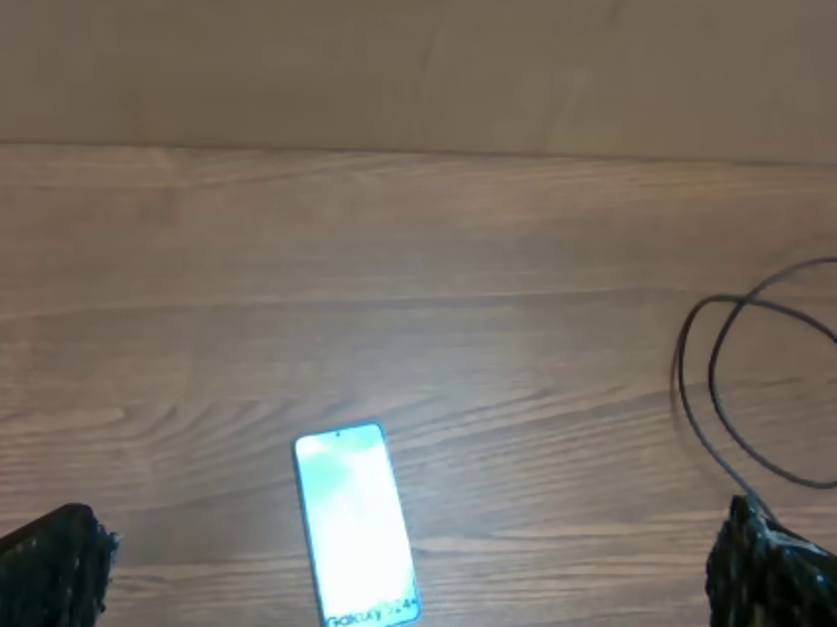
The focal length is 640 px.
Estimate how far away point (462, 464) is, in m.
0.551
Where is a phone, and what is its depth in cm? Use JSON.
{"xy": [352, 513], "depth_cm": 51.3}
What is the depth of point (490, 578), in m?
0.520
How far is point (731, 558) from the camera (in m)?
0.094
